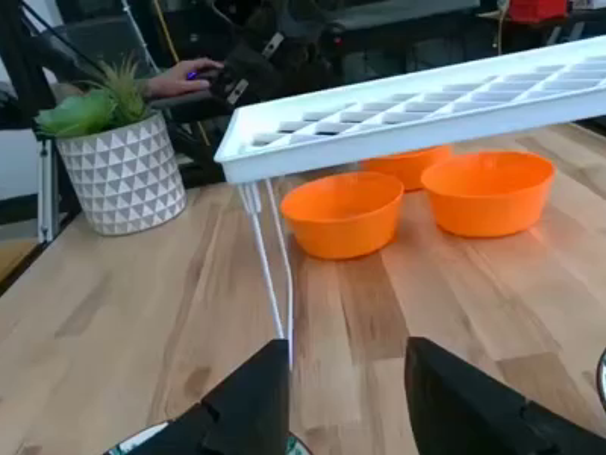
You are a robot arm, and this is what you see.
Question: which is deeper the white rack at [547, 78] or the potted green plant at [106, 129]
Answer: That would be the potted green plant.

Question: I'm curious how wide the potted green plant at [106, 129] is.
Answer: Probably around 12.9 cm.

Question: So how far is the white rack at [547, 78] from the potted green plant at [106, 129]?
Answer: 48.9 cm

